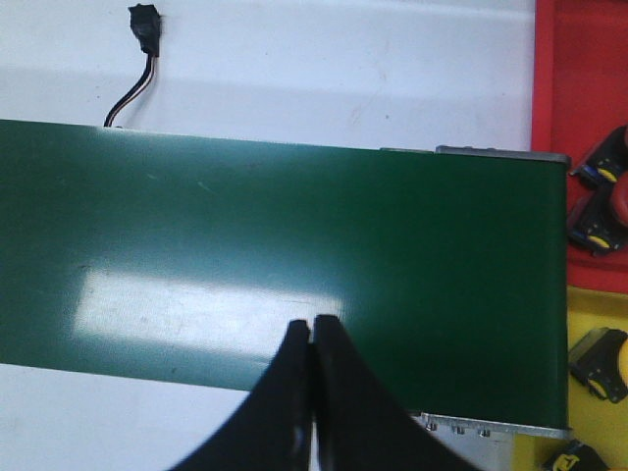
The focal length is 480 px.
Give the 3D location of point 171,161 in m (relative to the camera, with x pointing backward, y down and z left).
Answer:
(-0.295, -0.038, 0.085)

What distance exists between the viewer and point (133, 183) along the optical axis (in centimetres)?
29.3

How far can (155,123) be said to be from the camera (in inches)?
14.92

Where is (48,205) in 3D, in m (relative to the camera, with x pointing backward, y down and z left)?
(-0.293, -0.011, 0.158)

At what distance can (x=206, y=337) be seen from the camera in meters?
0.272

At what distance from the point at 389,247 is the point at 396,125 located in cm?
12.8

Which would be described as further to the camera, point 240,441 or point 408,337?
point 408,337

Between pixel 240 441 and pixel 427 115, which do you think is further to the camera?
pixel 427 115

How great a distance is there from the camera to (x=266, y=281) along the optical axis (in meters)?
0.277

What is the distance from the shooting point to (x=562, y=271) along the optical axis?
0.888ft

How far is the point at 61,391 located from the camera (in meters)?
0.339

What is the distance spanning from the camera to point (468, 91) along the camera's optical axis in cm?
37.1

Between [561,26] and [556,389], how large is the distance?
0.276 meters

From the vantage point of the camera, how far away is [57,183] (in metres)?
0.296

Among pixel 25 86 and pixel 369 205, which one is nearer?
pixel 369 205

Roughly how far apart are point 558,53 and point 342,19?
0.168m

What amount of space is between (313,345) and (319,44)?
33.4 cm

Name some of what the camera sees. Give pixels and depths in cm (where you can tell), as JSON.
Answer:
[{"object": "yellow tray", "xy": [589, 324], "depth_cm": 32.6}, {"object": "belt", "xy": [293, 256], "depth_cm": 28.0}, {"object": "cable", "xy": [146, 34]}, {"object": "red tray", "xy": [581, 88], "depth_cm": 36.4}]
